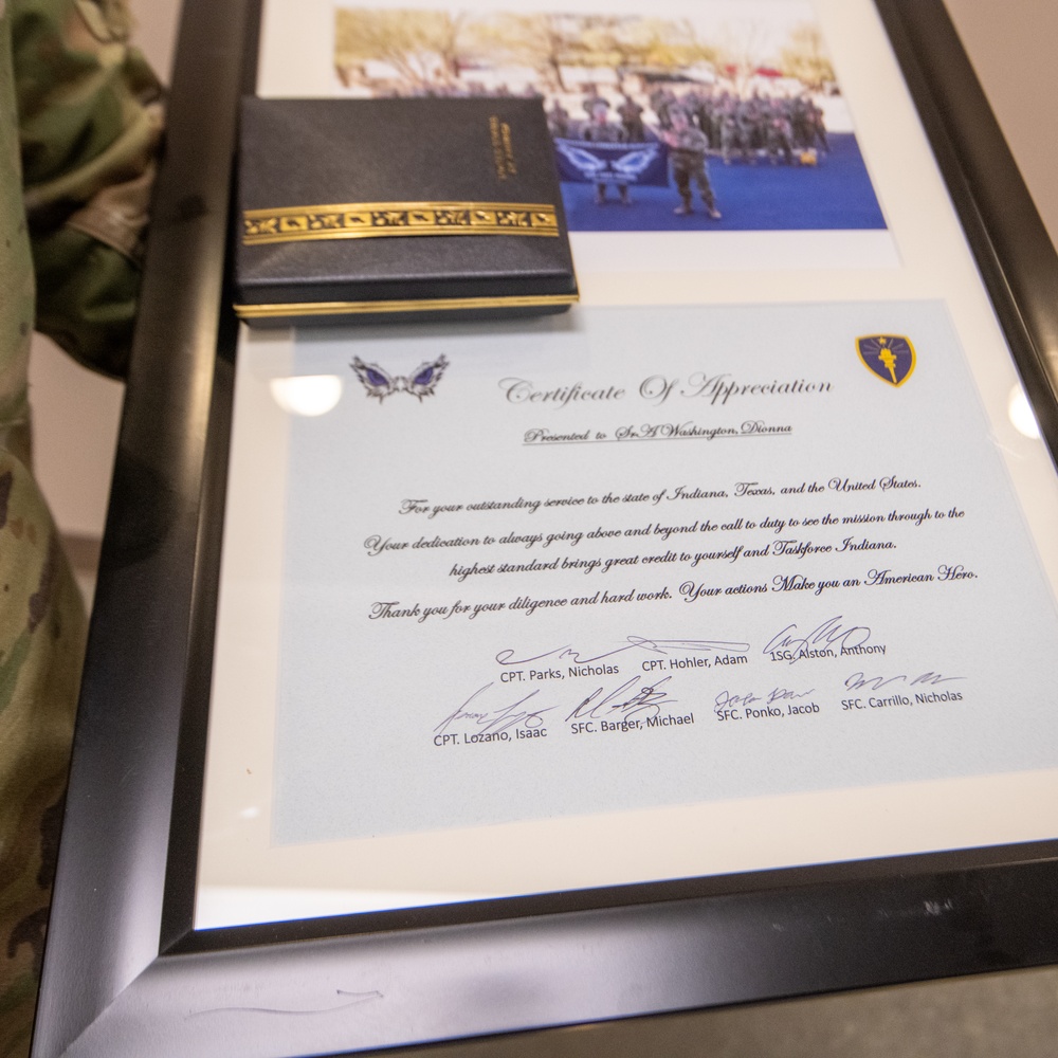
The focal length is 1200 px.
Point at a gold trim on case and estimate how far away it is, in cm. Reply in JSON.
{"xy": [409, 307], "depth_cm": 32.9}
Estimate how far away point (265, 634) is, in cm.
29.6
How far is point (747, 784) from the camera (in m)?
0.29
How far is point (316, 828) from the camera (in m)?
0.28
